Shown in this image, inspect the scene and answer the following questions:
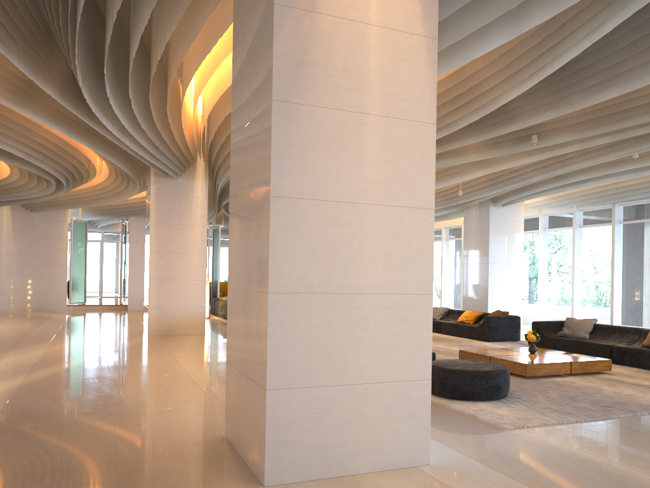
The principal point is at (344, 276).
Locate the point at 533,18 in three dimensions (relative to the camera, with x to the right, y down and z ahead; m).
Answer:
(1.59, -2.17, 4.74)

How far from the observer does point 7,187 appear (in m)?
16.1

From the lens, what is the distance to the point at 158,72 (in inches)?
358

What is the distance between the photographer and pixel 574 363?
807cm

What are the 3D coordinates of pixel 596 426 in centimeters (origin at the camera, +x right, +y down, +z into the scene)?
(240, 142, 535)

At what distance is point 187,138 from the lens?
430 inches

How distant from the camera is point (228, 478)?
377 centimetres

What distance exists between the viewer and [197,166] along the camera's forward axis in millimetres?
12842

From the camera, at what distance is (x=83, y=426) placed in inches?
196

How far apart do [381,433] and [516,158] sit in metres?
7.72

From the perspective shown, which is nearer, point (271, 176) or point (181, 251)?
point (271, 176)

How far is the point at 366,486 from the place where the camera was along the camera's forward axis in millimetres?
3678

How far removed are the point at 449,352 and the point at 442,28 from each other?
6.36 metres

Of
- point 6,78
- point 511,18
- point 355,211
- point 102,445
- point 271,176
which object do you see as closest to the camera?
point 271,176

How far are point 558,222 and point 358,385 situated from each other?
49.3 ft

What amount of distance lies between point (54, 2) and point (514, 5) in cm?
417

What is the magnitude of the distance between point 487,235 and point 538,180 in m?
4.34

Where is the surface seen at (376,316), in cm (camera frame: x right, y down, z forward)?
(23, 28, 395)

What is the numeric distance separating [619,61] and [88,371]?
7.70m

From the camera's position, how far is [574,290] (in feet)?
53.7

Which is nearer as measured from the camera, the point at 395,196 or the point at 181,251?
the point at 395,196

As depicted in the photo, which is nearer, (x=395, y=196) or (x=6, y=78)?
(x=395, y=196)

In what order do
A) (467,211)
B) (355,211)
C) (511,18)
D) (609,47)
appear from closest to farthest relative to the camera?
(355,211)
(511,18)
(609,47)
(467,211)
